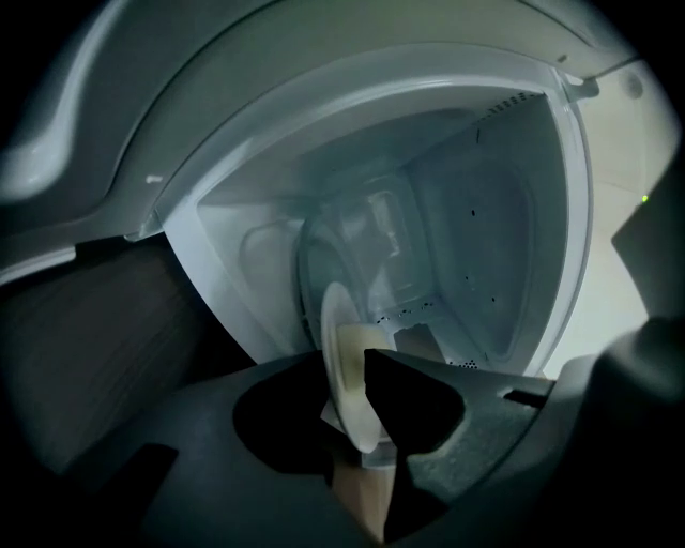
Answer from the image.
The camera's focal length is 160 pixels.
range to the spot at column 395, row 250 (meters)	0.334
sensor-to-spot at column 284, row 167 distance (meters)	0.070
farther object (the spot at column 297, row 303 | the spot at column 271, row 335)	spot at column 297, row 303
